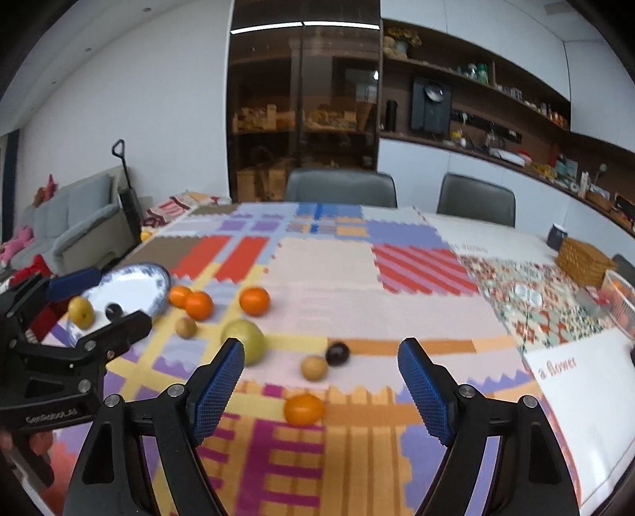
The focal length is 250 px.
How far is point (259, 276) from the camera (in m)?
0.387
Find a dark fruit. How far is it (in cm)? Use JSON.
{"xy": [338, 353], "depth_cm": 23.8}
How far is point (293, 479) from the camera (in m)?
0.143
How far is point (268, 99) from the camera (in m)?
1.097
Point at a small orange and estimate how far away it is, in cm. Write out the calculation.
Pixel: (254, 300)
Endpoints: (239, 301), (270, 301)
Apparent size = 270 - 239 = 31 px
Real size ≈ 3.9 cm
Depth = focal length × real size / apparent size = 250 × 3.9 / 31 = 31.5 cm
